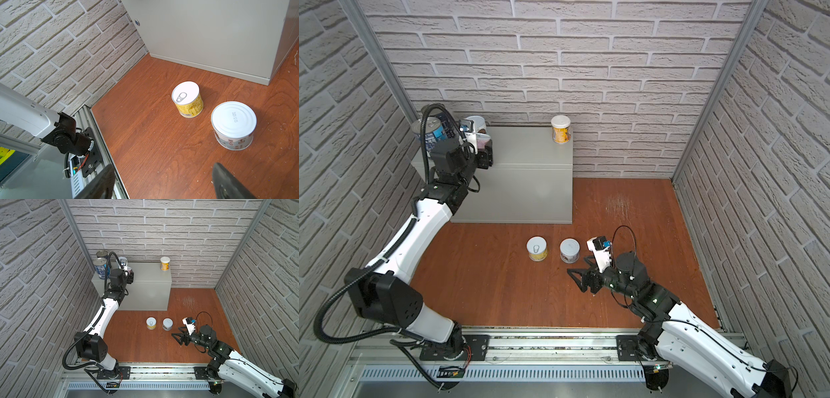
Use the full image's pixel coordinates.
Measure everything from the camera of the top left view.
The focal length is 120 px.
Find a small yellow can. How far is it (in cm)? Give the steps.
Location: (187, 101)
Opposite edges: (180, 83), (197, 115)
Size in the image = √((197 - 180)² + (115 - 83)²) = 36 px
Physical size ≈ 9.6 cm
Depth = focal length · physical size / size in the image = 120 · 9.6 / 36 = 32.0 cm
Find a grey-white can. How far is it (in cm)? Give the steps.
Location: (233, 125)
Opposite edges: (234, 101), (234, 150)
Size in the image = 150 - 101 = 49 px
Physical size ≈ 9.4 cm
Depth = focal length · physical size / size in the image = 120 · 9.4 / 49 = 23.0 cm
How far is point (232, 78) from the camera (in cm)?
35.4
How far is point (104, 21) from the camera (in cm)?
59.8
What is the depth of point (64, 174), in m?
0.427
